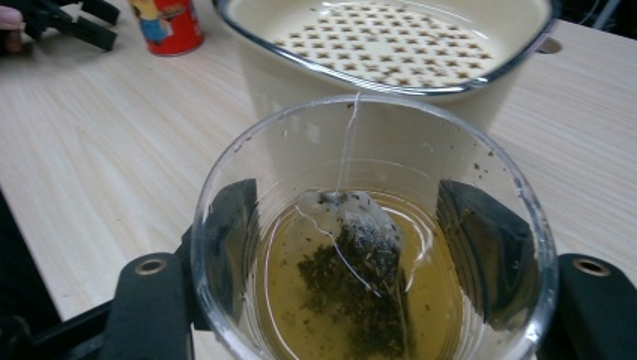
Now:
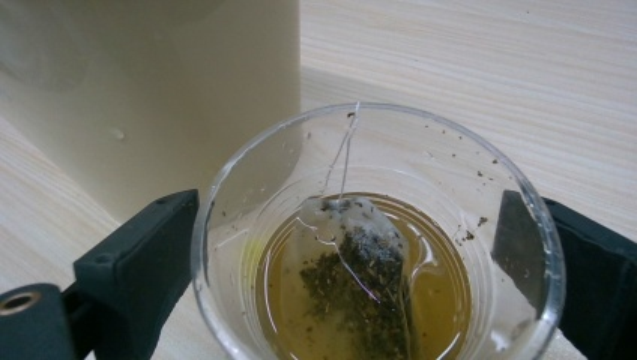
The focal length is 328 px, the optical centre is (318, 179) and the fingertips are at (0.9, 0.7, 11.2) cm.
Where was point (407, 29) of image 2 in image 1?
[552, 93]
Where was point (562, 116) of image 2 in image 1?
out of view
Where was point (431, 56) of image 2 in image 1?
[576, 126]
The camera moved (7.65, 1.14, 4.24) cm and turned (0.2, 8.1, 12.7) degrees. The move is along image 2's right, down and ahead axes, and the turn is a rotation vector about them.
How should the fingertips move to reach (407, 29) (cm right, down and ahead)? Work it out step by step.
Match in image 1: (552, 93)
Lens distortion: small
With the camera's turn undone = (552, 93) rotated by (-0.2, -8.1, -12.7) degrees = (466, 60)
Parallax in x = 466 - 407 = 59 px
Pixels from centre = 466 - 318 = 148 px
Depth = (focal length * move right - pixels from centre * move ahead) / parallax = (328 * 7.65 - 148 * 4.24) / 59 = (2509.2 - 627.52) / 59 = 1881.68 / 59 = 31.9 cm
Right of the camera ~ 8.8 cm
Down from the camera ~ -14.8 cm
From the fingertips = (right, down, depth) - fingertips = (8.8, -14.8, 31.9) - (0.9, 0.7, 11.2) = (7.9, -15.5, 20.7) cm
Between the fingers? no
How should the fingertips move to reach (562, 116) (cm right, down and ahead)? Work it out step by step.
Match in image 1: out of view, so can't triangulate
Depth by eye ~ 22.4 cm
Right of the camera ~ 16.9 cm
Down from the camera ~ -4.4 cm
From the fingertips = (right, down, depth) - fingertips = (16.9, -4.4, 22.4) - (0.9, 0.7, 11.2) = (16.0, -5.1, 11.2) cm
Between the fingers? no
